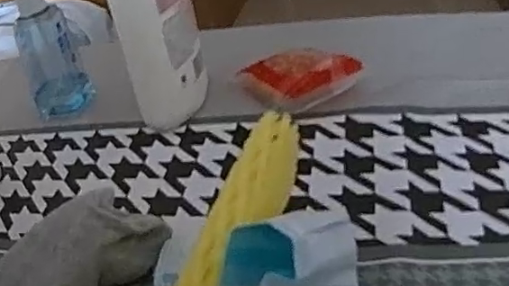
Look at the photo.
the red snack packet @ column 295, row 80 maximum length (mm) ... 73
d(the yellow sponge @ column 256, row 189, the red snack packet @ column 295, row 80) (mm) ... 190
